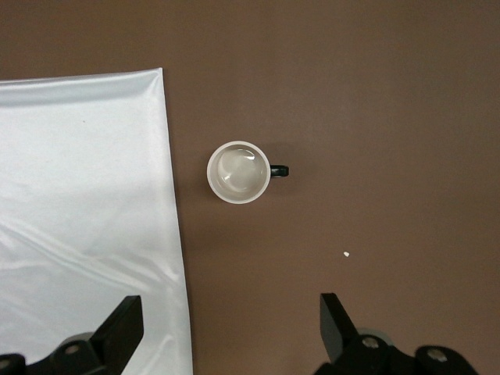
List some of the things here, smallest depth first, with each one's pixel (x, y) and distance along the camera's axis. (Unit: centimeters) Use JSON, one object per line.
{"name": "white mug", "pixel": [238, 172], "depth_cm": 53.5}
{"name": "white cloth", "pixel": [88, 215], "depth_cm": 54.9}

